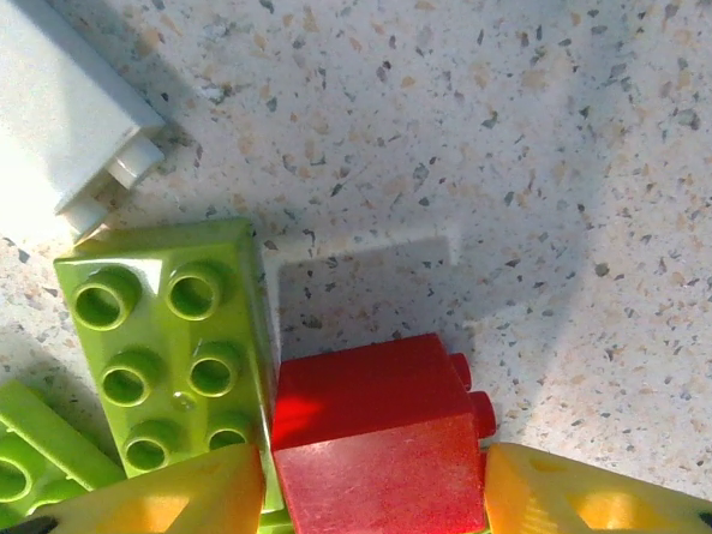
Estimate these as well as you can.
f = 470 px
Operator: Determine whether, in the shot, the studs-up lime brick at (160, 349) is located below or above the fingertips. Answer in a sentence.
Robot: In the shot, the studs-up lime brick at (160, 349) is above the fingertips.
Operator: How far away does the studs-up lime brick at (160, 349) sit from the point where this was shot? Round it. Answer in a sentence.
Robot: In this image, the depth of the studs-up lime brick at (160, 349) is roughly 9 centimeters.
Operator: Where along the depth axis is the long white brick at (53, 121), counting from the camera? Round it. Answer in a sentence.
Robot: The depth of the long white brick at (53, 121) is 8 centimeters.
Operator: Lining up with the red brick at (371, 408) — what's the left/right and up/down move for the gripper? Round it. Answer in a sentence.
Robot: You point straight at the red brick at (371, 408) after moving 0 centimeters to the left and 1 centimeter up.
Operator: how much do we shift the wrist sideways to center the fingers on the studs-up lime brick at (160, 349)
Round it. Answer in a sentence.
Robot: The left/right gap between the gripper fingers and the studs-up lime brick at (160, 349) measures 4 centimeters to the left.
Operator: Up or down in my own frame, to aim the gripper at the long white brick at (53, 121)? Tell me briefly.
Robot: It's up.
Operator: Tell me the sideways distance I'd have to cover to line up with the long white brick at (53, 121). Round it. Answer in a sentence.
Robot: In the left-right direction, the long white brick at (53, 121) is displaced from the claw by 5 centimeters to the left.
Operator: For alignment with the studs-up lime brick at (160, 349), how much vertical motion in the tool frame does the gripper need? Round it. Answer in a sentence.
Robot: In the wrist camera image, the vertical offset of the studs-up lime brick at (160, 349) from the gripper's pointing line is 2 centimeters up.
